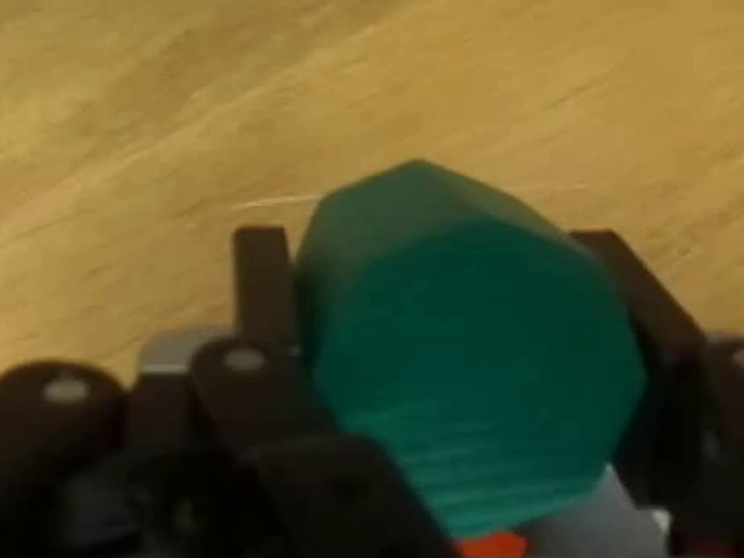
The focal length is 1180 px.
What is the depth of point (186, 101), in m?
0.236
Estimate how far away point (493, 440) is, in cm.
13.5
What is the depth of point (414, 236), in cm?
14.1
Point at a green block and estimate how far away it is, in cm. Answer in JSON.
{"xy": [473, 350], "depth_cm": 13.5}
